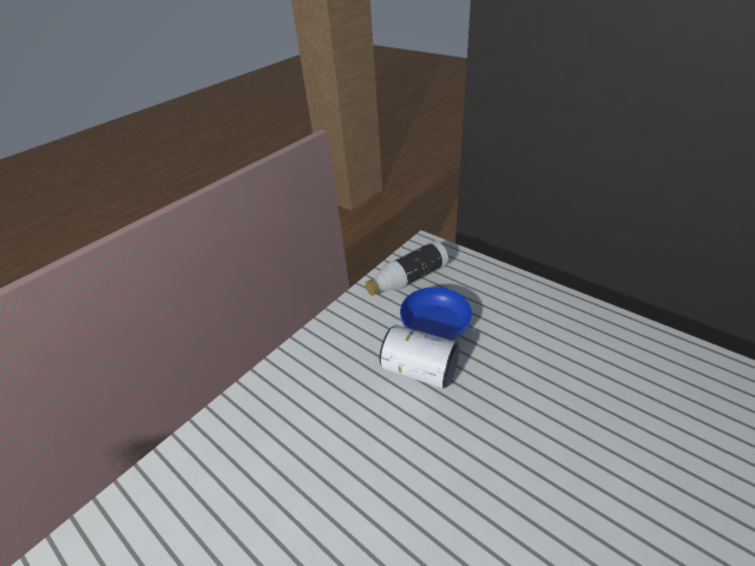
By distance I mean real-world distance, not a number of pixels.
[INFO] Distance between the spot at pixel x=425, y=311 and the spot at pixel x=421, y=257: 115 millimeters
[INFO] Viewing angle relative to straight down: 49 degrees
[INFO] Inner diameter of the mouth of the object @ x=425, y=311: 121 millimeters
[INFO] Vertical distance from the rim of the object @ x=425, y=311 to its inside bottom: 29 millimeters
